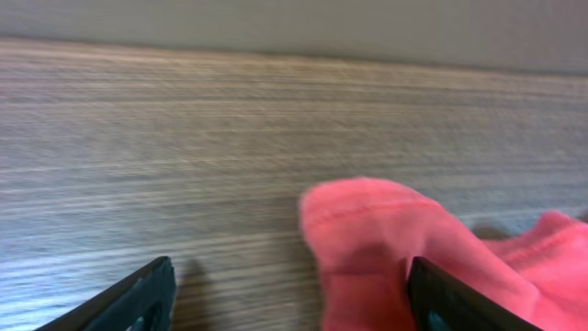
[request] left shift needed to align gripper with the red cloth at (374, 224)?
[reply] no
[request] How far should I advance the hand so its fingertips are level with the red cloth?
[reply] 0.020 meters
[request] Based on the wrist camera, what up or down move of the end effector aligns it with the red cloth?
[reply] up 0.004 meters
